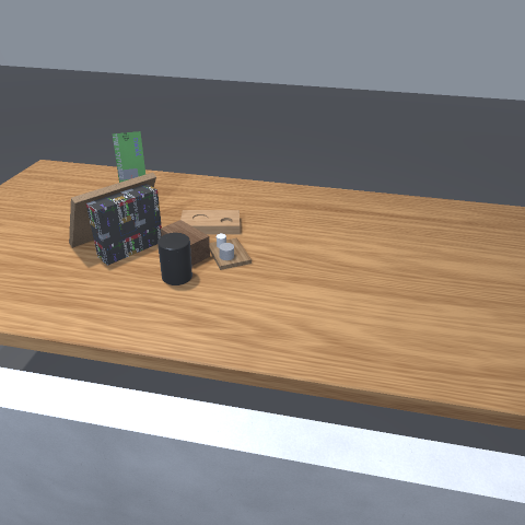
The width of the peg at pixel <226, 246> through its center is 3 cm.
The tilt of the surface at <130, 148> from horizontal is 90°.
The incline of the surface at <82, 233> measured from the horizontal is 61°.
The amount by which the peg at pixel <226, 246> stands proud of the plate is 2 cm.
